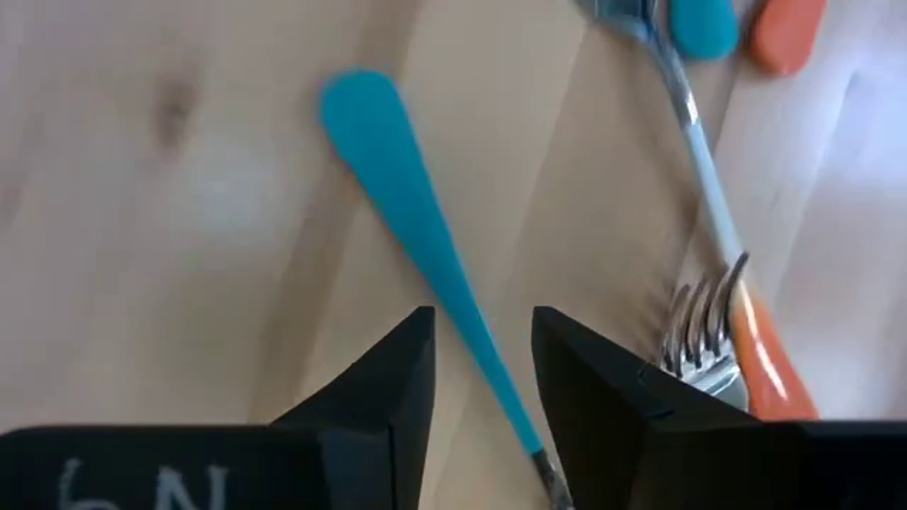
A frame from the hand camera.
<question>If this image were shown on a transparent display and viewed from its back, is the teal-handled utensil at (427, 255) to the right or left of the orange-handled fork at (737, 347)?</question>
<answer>right</answer>
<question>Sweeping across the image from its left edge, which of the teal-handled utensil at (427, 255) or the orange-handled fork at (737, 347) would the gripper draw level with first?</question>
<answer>the teal-handled utensil</answer>
